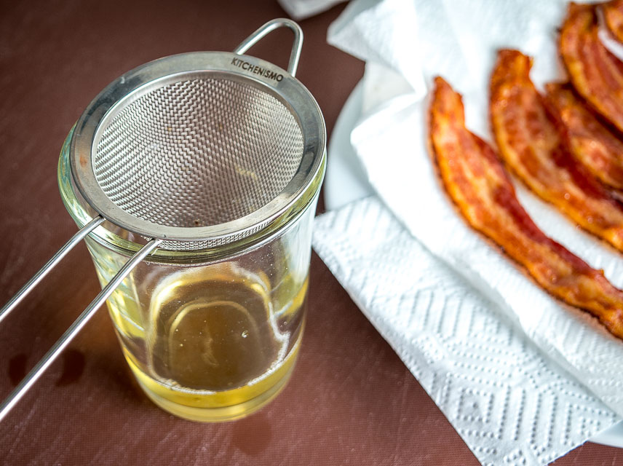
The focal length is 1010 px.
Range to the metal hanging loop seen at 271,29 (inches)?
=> Maybe 14.2 inches.
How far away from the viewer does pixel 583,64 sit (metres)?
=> Estimated at 0.488 metres.
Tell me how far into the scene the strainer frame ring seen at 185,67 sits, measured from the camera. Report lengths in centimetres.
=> It's about 34.3 centimetres away.
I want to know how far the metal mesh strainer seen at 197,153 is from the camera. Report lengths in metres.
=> Estimated at 0.379 metres.
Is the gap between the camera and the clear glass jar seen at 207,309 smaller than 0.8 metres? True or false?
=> true
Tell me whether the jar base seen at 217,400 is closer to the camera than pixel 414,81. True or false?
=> true
